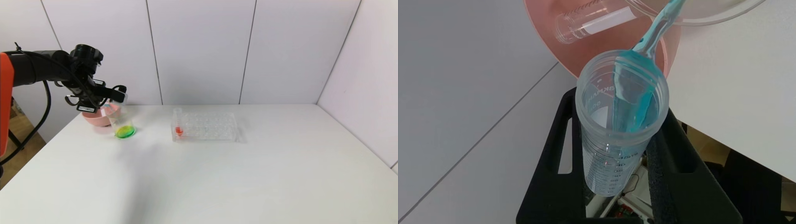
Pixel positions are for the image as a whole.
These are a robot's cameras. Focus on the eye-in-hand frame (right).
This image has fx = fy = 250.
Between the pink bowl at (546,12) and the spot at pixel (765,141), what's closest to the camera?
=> pink bowl at (546,12)
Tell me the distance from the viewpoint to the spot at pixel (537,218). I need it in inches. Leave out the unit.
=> 2.6
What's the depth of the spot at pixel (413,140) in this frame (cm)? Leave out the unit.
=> 27.1
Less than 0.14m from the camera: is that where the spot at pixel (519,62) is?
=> No
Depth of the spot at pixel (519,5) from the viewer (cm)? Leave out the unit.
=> 30.3
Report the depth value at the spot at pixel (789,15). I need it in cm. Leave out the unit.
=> 17.7
